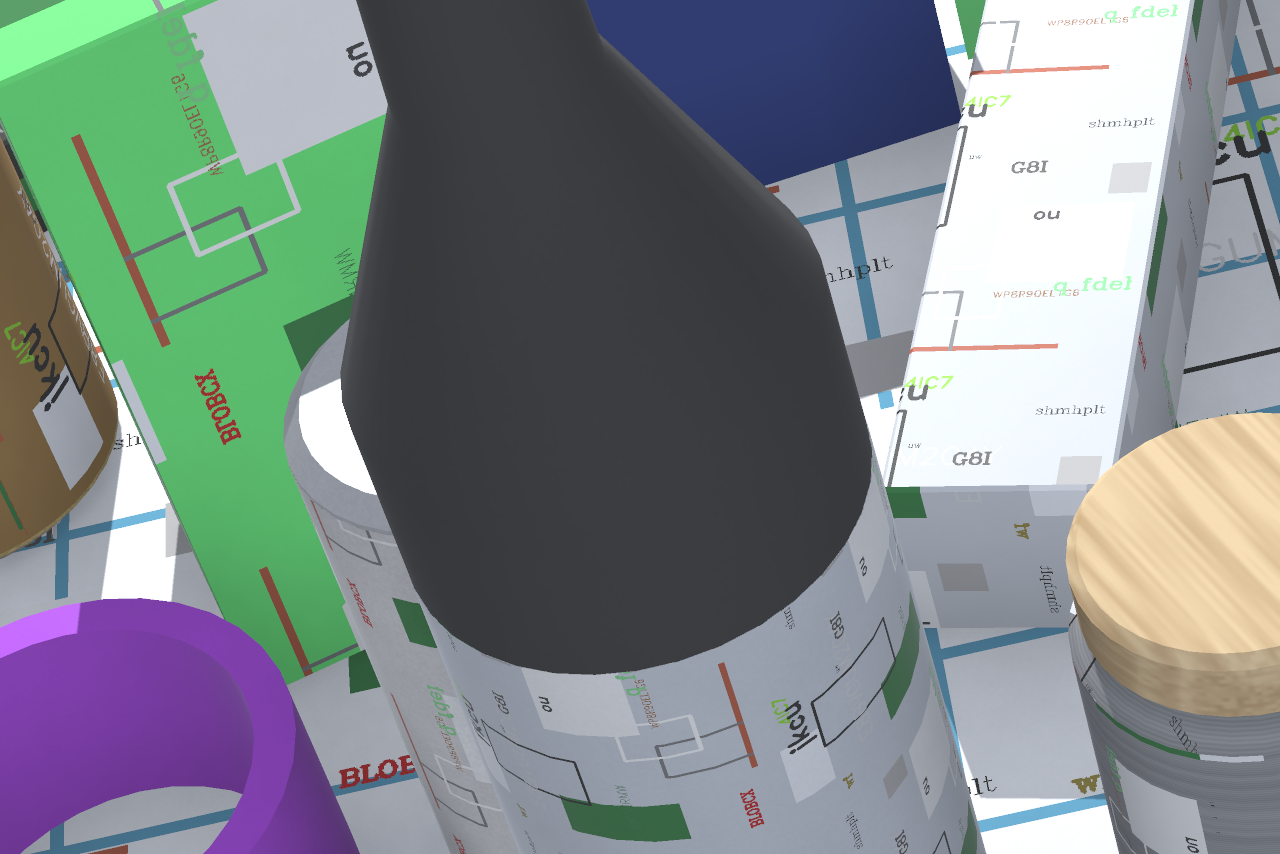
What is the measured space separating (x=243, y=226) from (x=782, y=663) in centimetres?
18.7

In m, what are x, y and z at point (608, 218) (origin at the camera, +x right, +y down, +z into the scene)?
(-0.004, -0.030, 0.597)

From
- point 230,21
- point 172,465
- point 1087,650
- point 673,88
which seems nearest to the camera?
point 1087,650

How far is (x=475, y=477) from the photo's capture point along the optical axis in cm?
61.2

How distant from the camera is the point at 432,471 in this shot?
0.62m

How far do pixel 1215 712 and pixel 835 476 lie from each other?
7.9cm

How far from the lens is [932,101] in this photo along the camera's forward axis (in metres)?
0.93

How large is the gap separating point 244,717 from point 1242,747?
22.5cm

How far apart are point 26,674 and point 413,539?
20.8cm

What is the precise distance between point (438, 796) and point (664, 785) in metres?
0.13

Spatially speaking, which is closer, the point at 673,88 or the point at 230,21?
the point at 230,21

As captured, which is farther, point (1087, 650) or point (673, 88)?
point (673, 88)

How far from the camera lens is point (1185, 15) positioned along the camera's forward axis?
2.887ft

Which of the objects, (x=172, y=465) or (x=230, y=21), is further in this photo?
(x=172, y=465)

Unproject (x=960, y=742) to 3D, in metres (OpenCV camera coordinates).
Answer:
(0.062, 0.061, 0.808)

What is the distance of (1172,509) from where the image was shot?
2.237 feet

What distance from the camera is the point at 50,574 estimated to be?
901 mm

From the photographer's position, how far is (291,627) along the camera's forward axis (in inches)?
33.49

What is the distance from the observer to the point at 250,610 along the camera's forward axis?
844 millimetres

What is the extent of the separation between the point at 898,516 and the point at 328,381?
0.13 metres

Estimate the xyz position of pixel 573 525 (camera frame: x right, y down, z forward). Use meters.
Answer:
(-0.010, 0.014, 0.612)

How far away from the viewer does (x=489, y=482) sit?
611mm

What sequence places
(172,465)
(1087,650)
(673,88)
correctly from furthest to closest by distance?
(673,88)
(172,465)
(1087,650)
